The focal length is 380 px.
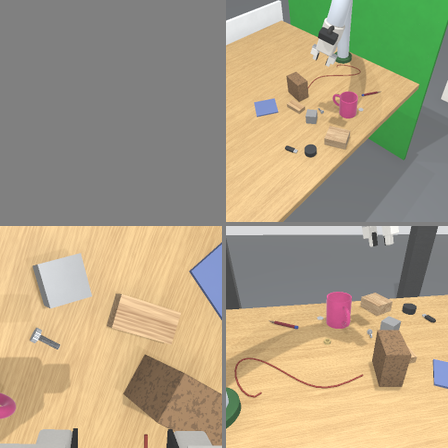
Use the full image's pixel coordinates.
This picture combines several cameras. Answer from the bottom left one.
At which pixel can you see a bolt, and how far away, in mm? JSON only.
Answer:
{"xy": [43, 339], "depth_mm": 355}

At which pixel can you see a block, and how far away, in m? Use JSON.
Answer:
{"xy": [62, 280], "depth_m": 0.324}

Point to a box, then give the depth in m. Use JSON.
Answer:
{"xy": [185, 402], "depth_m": 0.323}

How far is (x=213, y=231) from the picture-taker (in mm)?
404

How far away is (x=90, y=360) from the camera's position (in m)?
0.38

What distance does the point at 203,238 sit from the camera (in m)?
0.40

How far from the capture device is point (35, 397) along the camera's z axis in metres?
0.37

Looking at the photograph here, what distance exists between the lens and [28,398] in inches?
14.50

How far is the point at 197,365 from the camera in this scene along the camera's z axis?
0.42 m

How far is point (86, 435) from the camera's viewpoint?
0.39m

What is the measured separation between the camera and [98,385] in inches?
15.33
